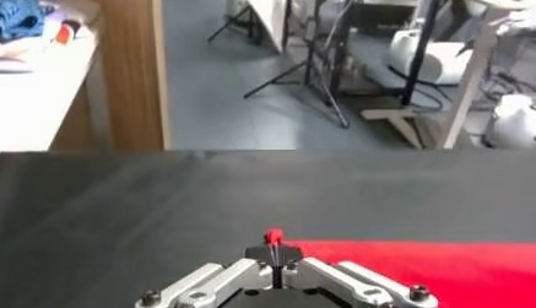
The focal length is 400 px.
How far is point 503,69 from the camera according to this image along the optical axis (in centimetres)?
310.2

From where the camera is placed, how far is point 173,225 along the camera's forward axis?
1.233 feet

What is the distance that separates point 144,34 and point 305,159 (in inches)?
20.56

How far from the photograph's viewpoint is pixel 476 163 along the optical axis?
0.516 meters

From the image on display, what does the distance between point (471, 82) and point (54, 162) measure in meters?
1.681

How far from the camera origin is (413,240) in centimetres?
39.0

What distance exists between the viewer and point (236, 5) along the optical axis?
353.0 centimetres

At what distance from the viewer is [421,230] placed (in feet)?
1.327

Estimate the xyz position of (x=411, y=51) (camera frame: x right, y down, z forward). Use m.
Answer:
(0.978, -0.701, 2.775)

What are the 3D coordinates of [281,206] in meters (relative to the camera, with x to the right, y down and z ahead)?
(0.014, 0.054, 0.412)

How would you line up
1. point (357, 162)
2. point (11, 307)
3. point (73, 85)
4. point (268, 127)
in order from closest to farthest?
point (11, 307)
point (357, 162)
point (73, 85)
point (268, 127)

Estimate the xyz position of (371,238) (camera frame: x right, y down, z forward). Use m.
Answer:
(0.098, 0.081, 0.387)

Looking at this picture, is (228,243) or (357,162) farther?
(357,162)

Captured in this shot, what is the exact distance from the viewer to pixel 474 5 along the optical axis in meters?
2.645

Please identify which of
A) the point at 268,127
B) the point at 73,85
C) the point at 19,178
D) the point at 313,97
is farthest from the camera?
the point at 313,97

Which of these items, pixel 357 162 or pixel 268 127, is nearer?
pixel 357 162

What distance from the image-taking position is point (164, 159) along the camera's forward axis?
458 millimetres

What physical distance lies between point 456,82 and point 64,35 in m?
2.696

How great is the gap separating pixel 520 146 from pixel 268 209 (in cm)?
194.7

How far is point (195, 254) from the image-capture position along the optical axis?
349 mm

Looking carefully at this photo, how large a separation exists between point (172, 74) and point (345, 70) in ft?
3.821

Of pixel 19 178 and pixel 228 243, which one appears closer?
pixel 228 243

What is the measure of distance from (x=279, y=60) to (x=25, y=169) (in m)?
2.611
